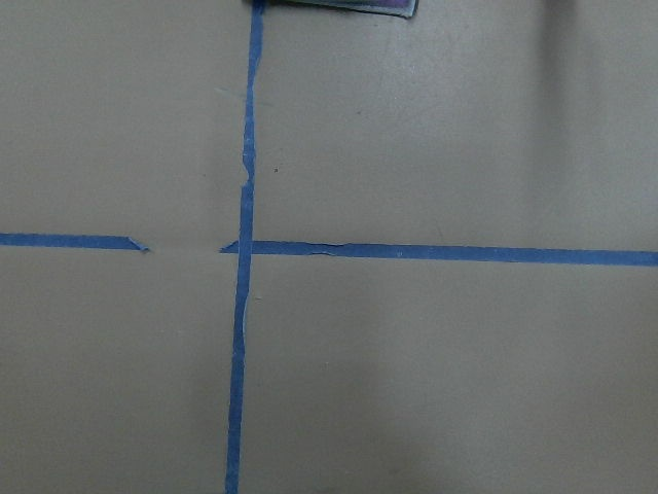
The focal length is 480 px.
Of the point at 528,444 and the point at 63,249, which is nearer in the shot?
the point at 528,444

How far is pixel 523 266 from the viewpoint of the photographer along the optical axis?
13.19 inches

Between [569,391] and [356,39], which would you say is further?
[356,39]

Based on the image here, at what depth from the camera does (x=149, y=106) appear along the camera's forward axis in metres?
0.364

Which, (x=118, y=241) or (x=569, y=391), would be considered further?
(x=118, y=241)

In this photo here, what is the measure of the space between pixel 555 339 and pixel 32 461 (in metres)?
0.395

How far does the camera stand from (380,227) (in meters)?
0.345

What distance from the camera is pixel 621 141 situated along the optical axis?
33.4cm

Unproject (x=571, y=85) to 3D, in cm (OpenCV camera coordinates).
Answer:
(17.2, -11.4, 33.9)

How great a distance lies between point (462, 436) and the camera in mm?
332

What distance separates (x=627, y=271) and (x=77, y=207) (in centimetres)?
40.4

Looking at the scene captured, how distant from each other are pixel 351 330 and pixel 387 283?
43 millimetres

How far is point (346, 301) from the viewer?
0.344 meters

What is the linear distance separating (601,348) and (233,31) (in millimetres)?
352

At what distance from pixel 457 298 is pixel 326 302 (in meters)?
0.093

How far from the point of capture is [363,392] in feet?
1.114

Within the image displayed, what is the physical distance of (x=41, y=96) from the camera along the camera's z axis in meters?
0.372

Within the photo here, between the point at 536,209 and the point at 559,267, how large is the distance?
0.143 ft

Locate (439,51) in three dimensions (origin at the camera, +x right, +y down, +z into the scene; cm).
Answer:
(8.0, -14.1, 34.8)

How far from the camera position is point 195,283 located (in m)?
0.354

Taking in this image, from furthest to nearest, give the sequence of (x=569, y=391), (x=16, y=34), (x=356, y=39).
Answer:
(x=16, y=34), (x=356, y=39), (x=569, y=391)

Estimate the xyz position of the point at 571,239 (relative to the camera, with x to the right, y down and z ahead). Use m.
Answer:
(0.169, -0.004, 0.333)

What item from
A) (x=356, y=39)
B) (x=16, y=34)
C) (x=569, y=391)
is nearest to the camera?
(x=569, y=391)
